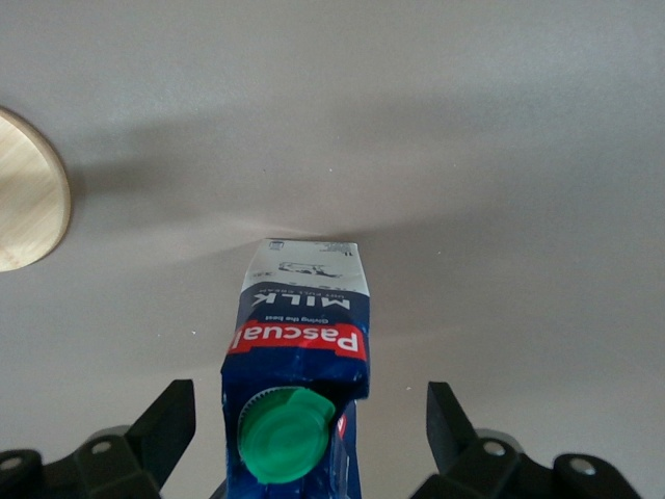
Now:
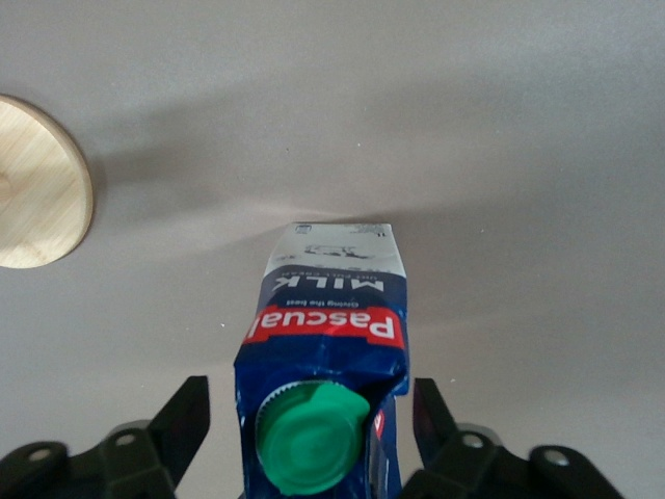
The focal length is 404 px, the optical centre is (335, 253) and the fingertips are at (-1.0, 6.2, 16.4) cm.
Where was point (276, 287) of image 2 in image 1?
[255, 303]
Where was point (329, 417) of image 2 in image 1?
[302, 417]
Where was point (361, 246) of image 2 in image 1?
[329, 265]
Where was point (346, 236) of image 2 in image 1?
[316, 254]
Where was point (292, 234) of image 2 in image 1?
[266, 250]
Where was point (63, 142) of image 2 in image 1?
[44, 151]
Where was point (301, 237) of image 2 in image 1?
[275, 254]
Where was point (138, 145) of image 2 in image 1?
[119, 158]
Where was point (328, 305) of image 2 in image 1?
[302, 320]
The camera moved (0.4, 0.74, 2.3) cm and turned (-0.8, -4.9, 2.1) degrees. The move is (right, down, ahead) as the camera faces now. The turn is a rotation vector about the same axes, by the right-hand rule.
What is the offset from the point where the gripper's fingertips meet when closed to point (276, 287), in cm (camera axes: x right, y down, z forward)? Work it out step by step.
Same point in image 1: (255, 303)
Lens distortion: small
Corrected for the turn = (255, 303) rotated by (0.8, 4.9, -2.1) degrees = (292, 299)
Disparity in x = 292 - 276 = 16 px
Pixels from centre = 292 - 335 = -43 px
Depth = (focal length * move right - pixels from centre * move ahead) / disparity = (404 * 0.4 - (-43) * 2.3) / 16 = (161.6 - (-98.9)) / 16 = 260.5 / 16 = 16.3 cm
Right of the camera = (x - centre x) * depth / focal length = (276 - 335) * 16.3 / 404 = -2.4 cm
Down from the camera = (y - centre y) * depth / focal length = (287 - 253) * 16.3 / 404 = 1.4 cm
From the fingertips = (right, down, depth) - fingertips = (-2.4, 1.4, 16.3) - (-1.0, 6.2, 16.4) = (-1.4, -4.8, -0.1) cm
Between the fingers? no
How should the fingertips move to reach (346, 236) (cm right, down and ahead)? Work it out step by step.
Same point in image 1: (316, 254)
Lens distortion: small
Corrected for the turn = (316, 254) rotated by (0.8, 4.9, -2.1) degrees = (351, 248)
Disparity in y = 248 - 236 = 12 px
Pixels from centre = 248 - 253 = -5 px
Depth = (focal length * move down - pixels from centre * move ahead) / disparity = (404 * 0.74 - (-5) * 2.3) / 12 = (298.96 - (-11.5)) / 12 = 310.46 / 12 = 25.9 cm
Right of the camera = (x - centre x) * depth / focal length = (346 - 335) * 25.9 / 404 = 0.7 cm
Down from the camera = (y - centre y) * depth / focal length = (236 - 253) * 25.9 / 404 = -1.1 cm
From the fingertips = (right, down, depth) - fingertips = (0.7, -1.1, 25.9) - (-1.0, 6.2, 16.4) = (1.7, -7.3, 9.5) cm
Between the fingers? no
